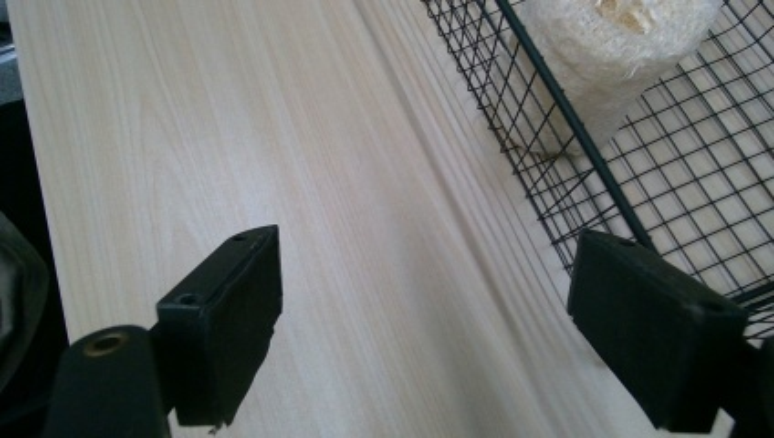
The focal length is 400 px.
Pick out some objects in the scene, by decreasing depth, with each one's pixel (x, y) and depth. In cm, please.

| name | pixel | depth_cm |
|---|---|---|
| black wire basket | [687, 176] | 19.4 |
| plastic-wrapped beige package | [603, 55] | 13.1 |

